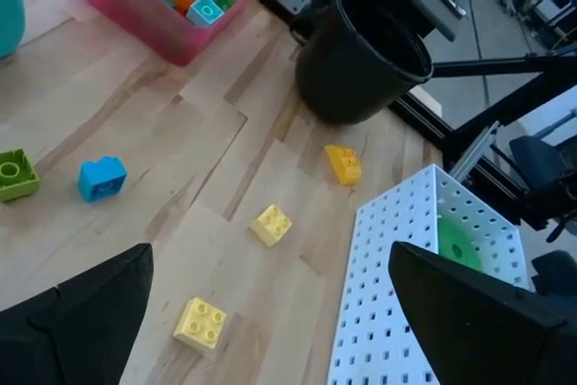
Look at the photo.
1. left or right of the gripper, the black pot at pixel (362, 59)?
right
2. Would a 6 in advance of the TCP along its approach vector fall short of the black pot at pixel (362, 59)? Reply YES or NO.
YES
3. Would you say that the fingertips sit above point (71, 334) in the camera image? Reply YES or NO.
YES
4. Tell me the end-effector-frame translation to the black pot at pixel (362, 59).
5.5 in to the right, then 2.7 in up, then 14.4 in forward
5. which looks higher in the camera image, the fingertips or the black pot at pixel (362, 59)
the black pot at pixel (362, 59)
